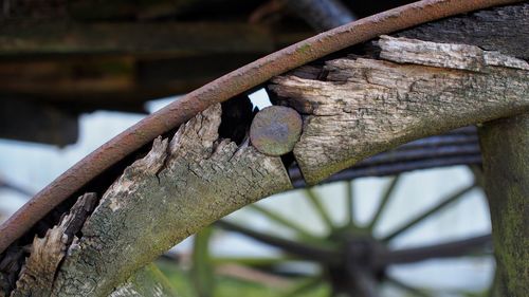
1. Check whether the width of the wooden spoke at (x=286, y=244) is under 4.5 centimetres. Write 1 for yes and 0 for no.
1
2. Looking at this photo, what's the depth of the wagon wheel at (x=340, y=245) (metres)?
3.657 metres.
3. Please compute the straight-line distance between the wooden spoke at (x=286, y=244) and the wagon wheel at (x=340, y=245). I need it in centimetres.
21.7 centimetres.
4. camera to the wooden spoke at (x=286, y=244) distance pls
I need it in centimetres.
350.4 centimetres.
